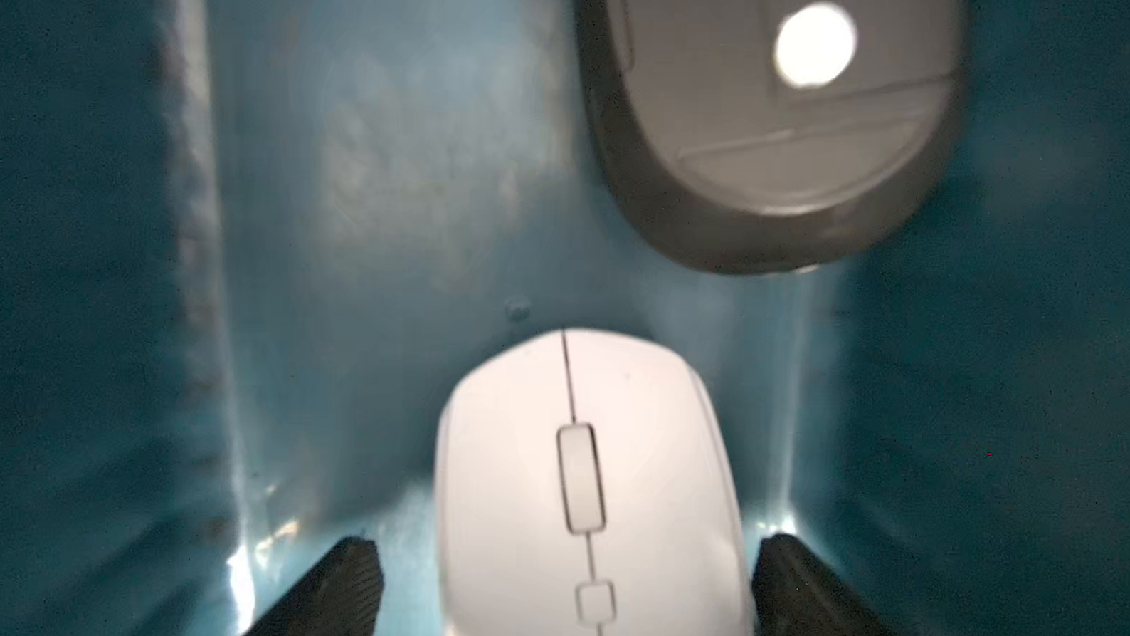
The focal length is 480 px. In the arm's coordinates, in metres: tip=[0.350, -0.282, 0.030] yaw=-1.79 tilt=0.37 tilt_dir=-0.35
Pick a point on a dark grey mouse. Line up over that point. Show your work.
Dark grey mouse: at (767, 70)
Spot straight below the gripper: (561, 558)
Gap right in the picture ≈ 0.029 m
Gap up in the picture ≈ 0.082 m
Picture right, in the arm's axes = (cos(yaw), sin(yaw)) = (cos(-1.79), sin(-1.79)) = (-0.217, -0.976)
Picture up, in the arm's axes = (-sin(yaw), cos(yaw)) = (0.976, -0.217)
Move = gap right × picture right + gap up × picture up = 0.029 × (-0.217, -0.976) + 0.082 × (0.976, -0.217) = (0.074, -0.046) m
Target = tip + move = (0.350, -0.282) + (0.074, -0.046) = (0.424, -0.328) m
Distance to move = √(0.074² + (-0.046)²) = 0.087 m
Lined up already (within 0.02 m)? 0.087 ≥ 0.02, so no
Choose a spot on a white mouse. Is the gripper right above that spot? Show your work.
White mouse: at (588, 528)
Spot straight below the gripper: (561, 558)
Gap right in the picture ≈ 0.004 m
Gap up in the picture ≈ 0.012 m
Picture right, in the arm's axes = (cos(yaw), sin(yaw)) = (cos(-1.79), sin(-1.79)) = (-0.217, -0.976)
Picture up, in the arm's axes = (-sin(yaw), cos(yaw)) = (0.976, -0.217)
Move = gap right × picture right + gap up × picture up = 0.004 × (-0.217, -0.976) + 0.012 × (0.976, -0.217) = (0.011, -0.007) m
Target = tip + move = (0.350, -0.282) + (0.011, -0.007) = (0.361, -0.289) m
Distance to move = √(0.011² + (-0.007)²) = 0.013 m
Lined up (within 0.02 m)? 0.013 < 0.02, so yes
